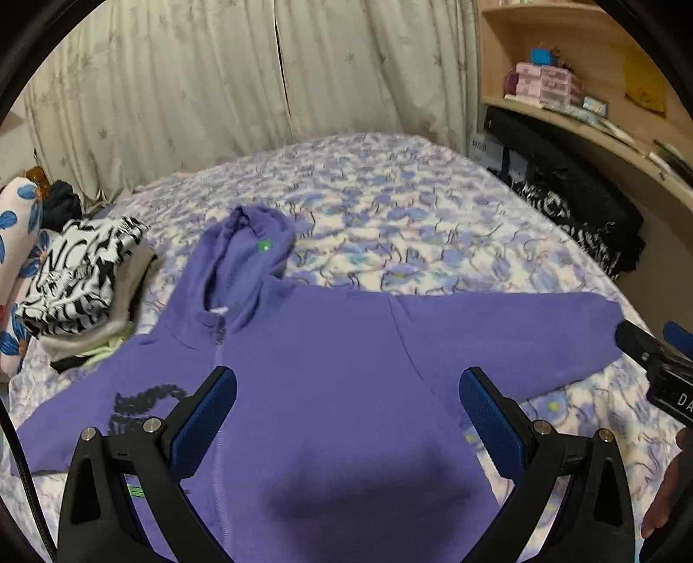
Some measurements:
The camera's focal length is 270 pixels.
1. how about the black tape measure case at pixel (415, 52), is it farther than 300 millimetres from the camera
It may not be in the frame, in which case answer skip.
skip
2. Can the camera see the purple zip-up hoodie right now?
Yes.
